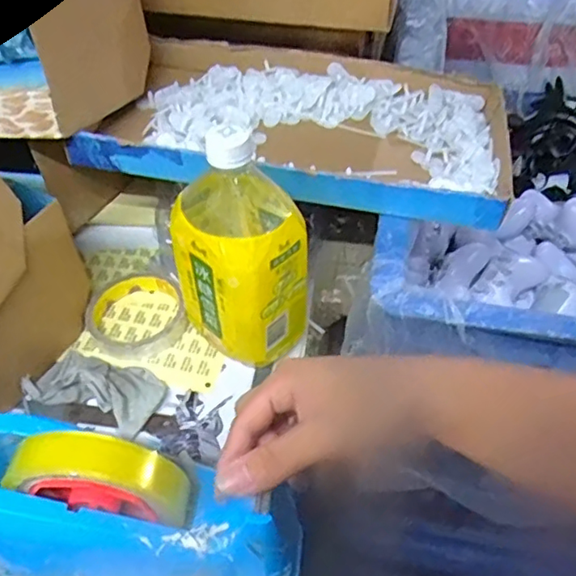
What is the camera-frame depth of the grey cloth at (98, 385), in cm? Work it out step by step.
Edges: (22, 378), (152, 415)
Physical size across the line of sight ≈ 10.9 cm
Apparent size = √((152 - 22)² + (415 - 378)²) = 135 px
Focal length ≈ 580 px
Depth = focal length · physical size / apparent size = 580 · 10.9 / 135 = 46.8 cm
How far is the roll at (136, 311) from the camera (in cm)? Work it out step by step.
Edges: (85, 321), (188, 321)
Physical size across the line of sight ≈ 9.1 cm
Apparent size = 188 - 85 = 103 px
Depth = focal length · physical size / apparent size = 580 · 9.1 / 103 = 51.2 cm
